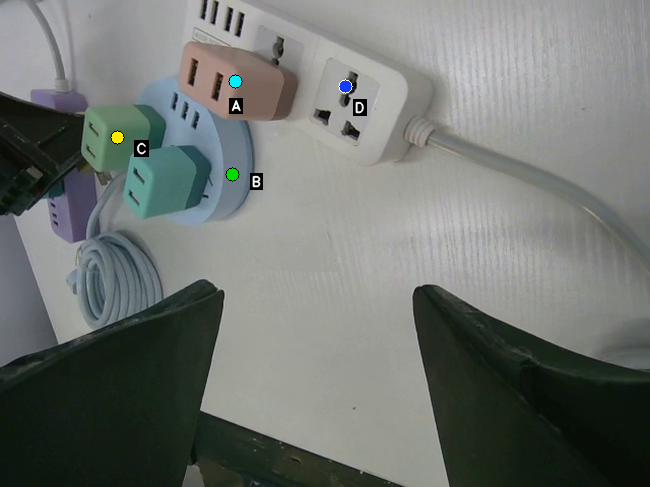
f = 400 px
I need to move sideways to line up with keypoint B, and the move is 0.060m to the left.
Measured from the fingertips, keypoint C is 0.196m away.
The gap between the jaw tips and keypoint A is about 0.101m.
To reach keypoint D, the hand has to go right.
